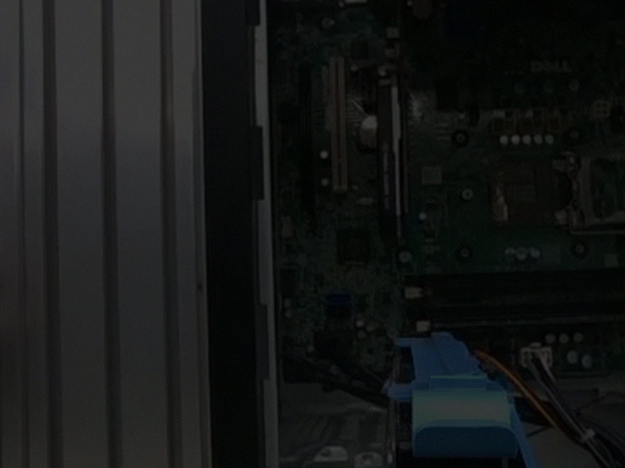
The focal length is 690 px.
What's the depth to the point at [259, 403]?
289 mm
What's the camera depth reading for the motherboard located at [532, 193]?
435 mm
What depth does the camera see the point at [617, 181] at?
429 mm
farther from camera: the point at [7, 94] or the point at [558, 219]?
The point at [7, 94]
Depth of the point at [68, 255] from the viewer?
487 mm
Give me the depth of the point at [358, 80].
451 mm
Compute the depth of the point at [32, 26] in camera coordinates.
505 mm
